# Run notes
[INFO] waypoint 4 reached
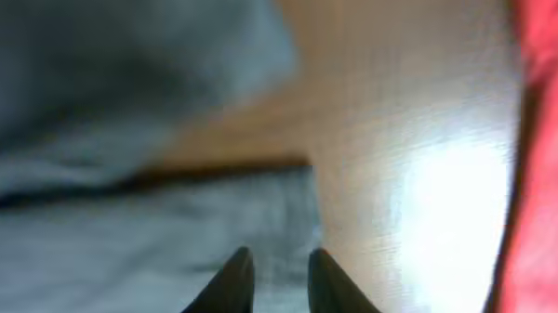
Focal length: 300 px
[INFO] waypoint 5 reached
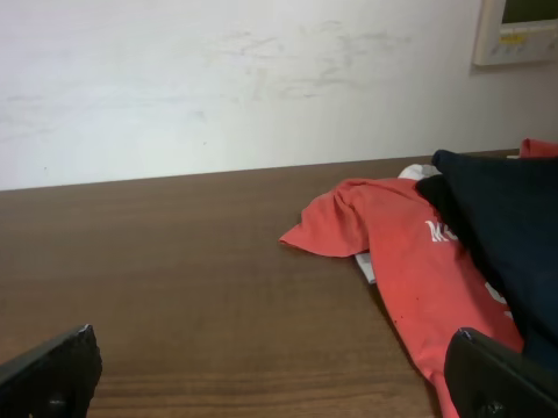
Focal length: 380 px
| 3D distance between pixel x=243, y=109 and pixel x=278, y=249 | 26.1 centimeters |
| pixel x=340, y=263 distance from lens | 39.7 centimeters |
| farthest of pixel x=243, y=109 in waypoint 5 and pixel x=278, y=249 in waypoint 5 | Pixel x=243, y=109 in waypoint 5 |
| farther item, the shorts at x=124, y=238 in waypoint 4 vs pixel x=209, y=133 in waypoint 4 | The shorts at x=124, y=238 in waypoint 4 |
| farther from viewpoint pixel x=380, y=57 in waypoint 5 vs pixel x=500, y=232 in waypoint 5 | Pixel x=380, y=57 in waypoint 5 |
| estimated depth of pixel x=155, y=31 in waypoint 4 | 13.2 centimeters |
